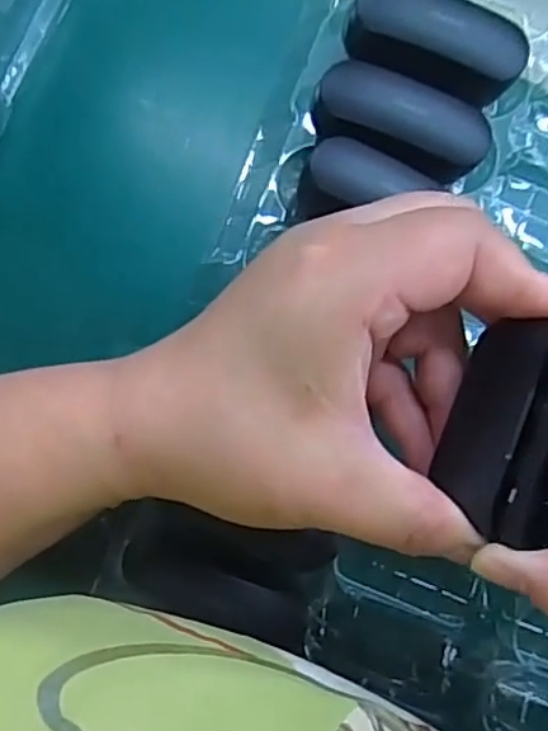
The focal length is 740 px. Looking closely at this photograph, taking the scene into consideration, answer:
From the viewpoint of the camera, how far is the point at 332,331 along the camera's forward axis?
196 millimetres

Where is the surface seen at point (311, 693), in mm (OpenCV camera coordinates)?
(12, 101, 220)

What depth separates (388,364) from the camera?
0.246 meters

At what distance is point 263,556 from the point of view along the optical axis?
0.283 meters

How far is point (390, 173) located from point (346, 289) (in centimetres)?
11.5

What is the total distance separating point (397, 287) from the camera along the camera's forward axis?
7.68 inches

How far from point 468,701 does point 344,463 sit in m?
0.164

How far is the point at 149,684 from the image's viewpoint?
189 millimetres

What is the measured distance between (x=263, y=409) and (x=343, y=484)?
3.0cm

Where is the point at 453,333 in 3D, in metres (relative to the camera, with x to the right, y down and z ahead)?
(0.055, -0.009, 0.237)

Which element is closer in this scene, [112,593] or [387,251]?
[387,251]

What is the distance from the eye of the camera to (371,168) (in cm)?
29.4

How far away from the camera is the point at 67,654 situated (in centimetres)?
18.8

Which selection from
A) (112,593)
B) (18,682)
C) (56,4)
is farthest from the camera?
(56,4)

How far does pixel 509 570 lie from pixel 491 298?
0.074 metres

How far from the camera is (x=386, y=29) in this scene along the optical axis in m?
0.290

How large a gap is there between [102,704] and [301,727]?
66 millimetres

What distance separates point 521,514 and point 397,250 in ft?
0.259

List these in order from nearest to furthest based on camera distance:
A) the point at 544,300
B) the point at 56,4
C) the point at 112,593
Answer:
the point at 544,300
the point at 112,593
the point at 56,4

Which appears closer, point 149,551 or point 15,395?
point 15,395

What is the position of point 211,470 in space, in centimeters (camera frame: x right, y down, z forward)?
(-1.8, 3.0, 20.7)

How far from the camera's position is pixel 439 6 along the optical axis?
0.289 m

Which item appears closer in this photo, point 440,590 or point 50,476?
point 50,476
